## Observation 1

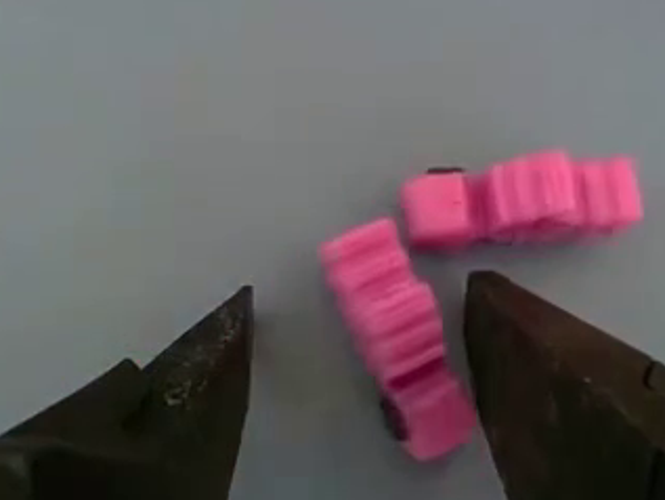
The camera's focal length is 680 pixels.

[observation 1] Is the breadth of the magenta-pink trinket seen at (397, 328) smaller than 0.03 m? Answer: yes
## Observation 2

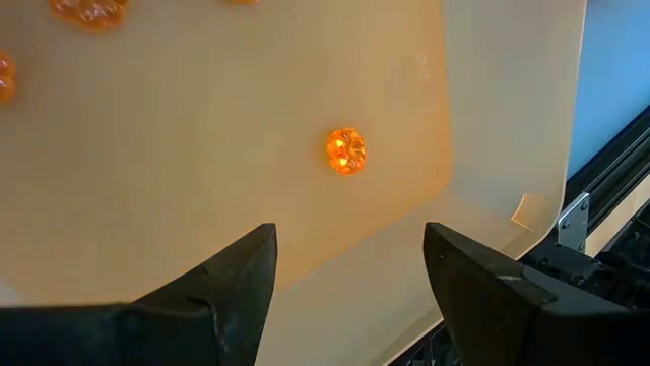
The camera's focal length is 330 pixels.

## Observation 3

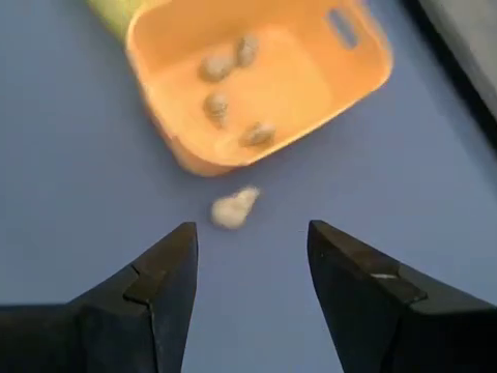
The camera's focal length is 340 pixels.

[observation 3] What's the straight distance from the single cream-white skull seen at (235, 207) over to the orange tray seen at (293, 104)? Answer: I get 0.102 m.
